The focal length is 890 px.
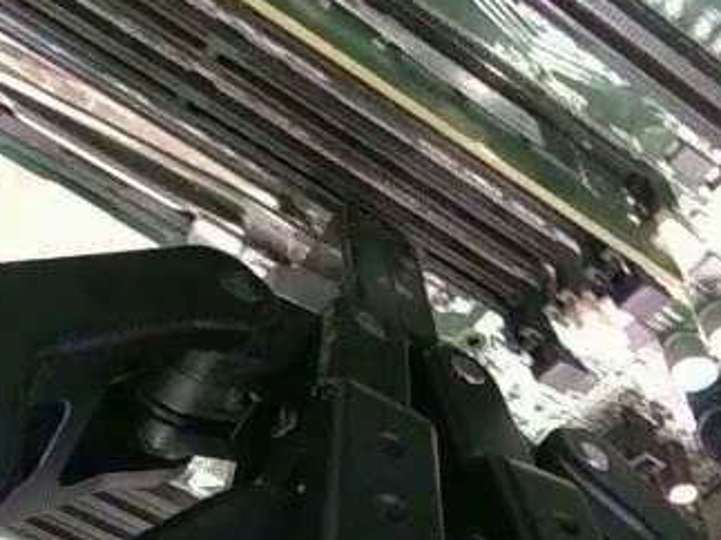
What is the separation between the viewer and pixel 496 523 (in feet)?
0.309

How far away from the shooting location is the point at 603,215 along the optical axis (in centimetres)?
15.7

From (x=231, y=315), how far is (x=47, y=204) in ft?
0.225

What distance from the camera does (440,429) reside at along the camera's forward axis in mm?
112

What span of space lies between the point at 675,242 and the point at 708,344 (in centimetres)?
3.2

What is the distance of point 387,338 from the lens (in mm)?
122

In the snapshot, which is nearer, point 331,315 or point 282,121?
point 331,315

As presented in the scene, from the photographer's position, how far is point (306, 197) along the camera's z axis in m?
0.163

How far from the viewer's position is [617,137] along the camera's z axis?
154 millimetres

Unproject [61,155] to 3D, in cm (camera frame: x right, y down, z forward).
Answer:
(-5.4, -2.1, 15.6)

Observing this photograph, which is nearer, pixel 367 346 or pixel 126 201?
pixel 367 346

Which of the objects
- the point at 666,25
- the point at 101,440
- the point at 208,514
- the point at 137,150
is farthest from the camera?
the point at 137,150

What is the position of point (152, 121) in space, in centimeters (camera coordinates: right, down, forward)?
(-3.7, -2.6, 15.6)

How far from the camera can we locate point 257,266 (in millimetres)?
167

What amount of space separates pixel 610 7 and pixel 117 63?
3.13 inches

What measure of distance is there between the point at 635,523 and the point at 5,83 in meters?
0.122

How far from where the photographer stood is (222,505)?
82mm

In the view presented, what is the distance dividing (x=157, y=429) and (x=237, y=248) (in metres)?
0.063

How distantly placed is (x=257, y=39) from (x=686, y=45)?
66 millimetres

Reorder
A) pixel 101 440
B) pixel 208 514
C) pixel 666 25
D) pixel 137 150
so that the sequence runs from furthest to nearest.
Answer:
pixel 137 150
pixel 666 25
pixel 101 440
pixel 208 514

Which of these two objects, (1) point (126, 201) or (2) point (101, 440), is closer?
(2) point (101, 440)

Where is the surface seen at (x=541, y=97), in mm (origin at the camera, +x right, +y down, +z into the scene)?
(30, -29, 151)

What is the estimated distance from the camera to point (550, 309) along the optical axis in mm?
161
